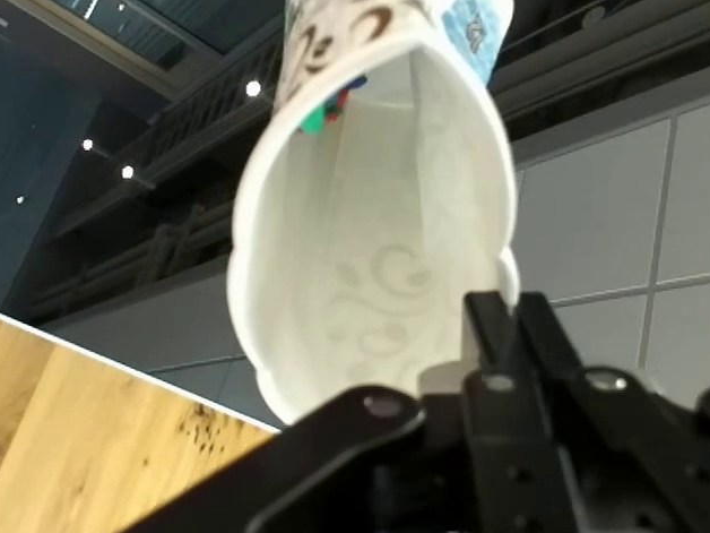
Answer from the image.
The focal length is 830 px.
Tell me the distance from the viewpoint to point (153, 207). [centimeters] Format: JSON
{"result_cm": 524.5}
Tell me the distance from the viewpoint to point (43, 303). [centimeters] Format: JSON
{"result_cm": 520.8}
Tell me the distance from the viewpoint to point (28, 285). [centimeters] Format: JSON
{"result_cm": 514.4}
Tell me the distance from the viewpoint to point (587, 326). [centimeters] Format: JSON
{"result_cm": 200.3}
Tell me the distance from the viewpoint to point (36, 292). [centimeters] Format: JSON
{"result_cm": 518.3}
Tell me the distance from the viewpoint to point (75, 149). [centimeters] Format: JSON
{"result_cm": 537.9}
